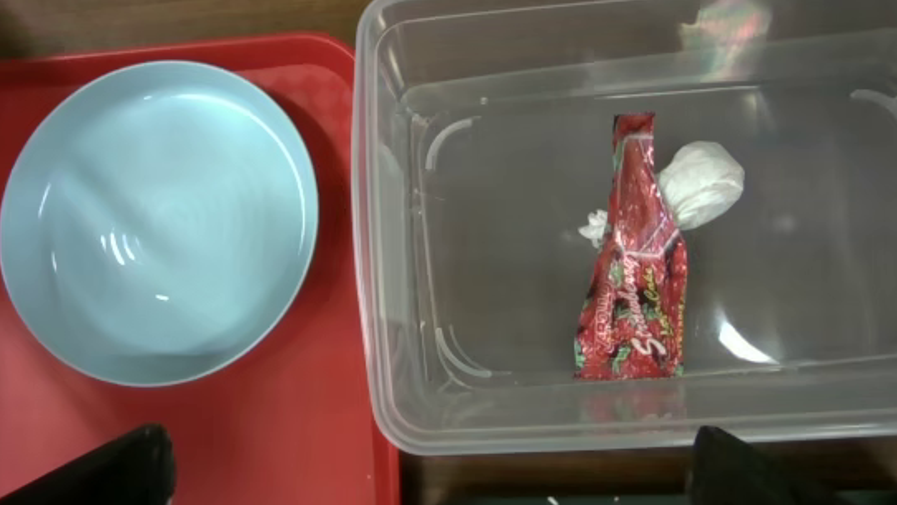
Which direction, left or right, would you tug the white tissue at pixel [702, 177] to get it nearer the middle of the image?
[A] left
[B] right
A
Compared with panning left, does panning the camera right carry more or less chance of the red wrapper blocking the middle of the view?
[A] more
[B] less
A
